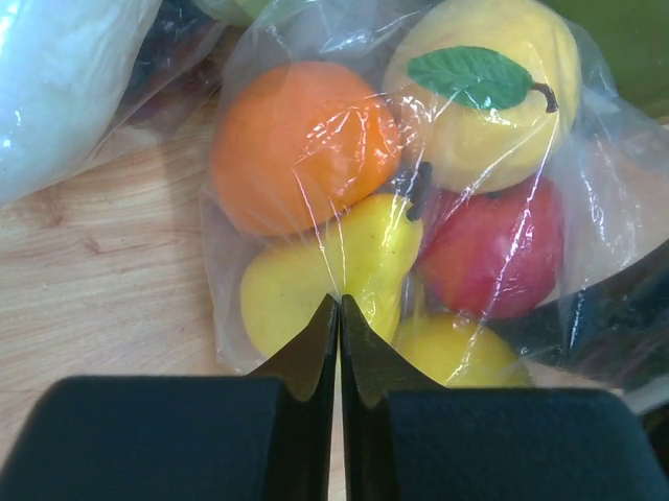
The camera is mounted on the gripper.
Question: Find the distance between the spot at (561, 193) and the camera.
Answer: It's 18.3 centimetres away.

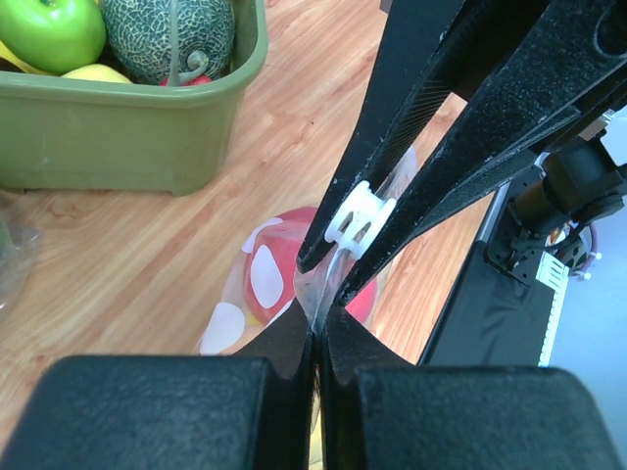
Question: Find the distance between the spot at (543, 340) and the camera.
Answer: It's 44.0 centimetres away.

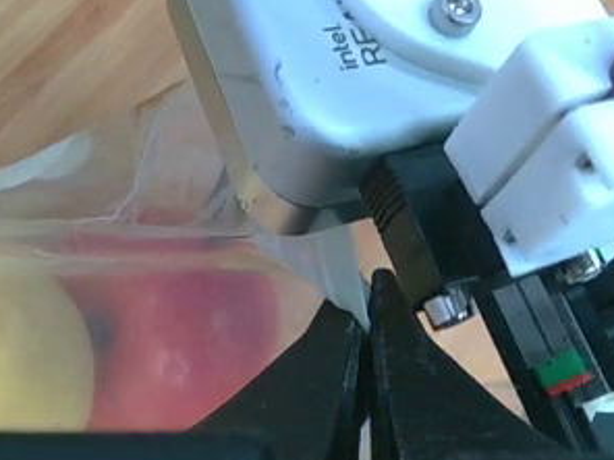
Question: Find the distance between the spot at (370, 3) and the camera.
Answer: It's 8.4 centimetres away.

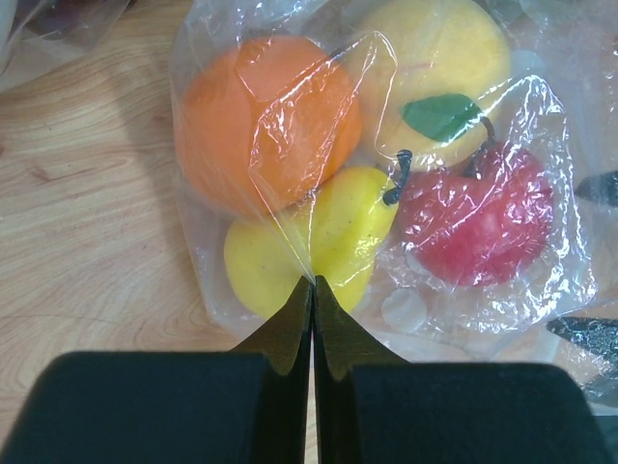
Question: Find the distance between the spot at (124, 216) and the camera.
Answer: It's 18.6 centimetres away.

